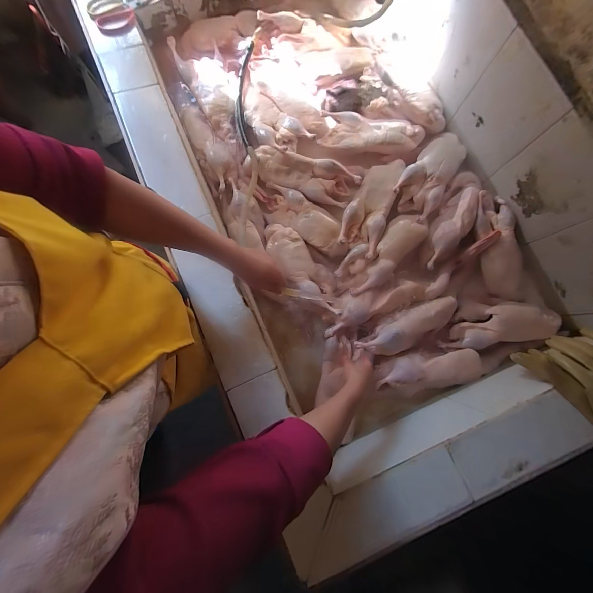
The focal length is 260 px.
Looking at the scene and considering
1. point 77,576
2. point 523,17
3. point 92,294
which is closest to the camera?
point 77,576

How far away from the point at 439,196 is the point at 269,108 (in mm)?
526

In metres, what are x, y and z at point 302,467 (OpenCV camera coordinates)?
(0.007, 0.189, 0.290)

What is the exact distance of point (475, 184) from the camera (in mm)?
714

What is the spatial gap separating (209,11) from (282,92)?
319 mm

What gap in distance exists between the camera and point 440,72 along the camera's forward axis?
711 mm

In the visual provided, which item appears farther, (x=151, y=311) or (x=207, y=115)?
(x=207, y=115)

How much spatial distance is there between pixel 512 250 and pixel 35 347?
0.905 m

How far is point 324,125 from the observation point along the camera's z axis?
2.415 feet

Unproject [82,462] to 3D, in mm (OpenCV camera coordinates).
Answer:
(-120, 93, 147)

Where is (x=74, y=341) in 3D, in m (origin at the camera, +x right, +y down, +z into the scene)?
(-0.151, 0.031, 0.179)

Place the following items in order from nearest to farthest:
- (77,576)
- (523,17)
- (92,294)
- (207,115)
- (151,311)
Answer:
(77,576) < (92,294) < (151,311) < (523,17) < (207,115)

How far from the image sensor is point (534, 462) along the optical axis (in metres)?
0.438

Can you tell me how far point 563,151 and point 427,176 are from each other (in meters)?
0.255

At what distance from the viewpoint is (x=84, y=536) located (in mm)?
128

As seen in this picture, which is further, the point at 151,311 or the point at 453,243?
the point at 453,243

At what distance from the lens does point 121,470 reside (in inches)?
6.19

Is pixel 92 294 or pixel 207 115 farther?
pixel 207 115

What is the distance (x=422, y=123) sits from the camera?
72.1cm

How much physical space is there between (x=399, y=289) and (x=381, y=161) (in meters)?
0.378

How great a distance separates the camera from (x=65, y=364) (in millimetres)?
167

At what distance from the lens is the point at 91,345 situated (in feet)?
0.610

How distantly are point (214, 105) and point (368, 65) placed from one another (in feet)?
1.497
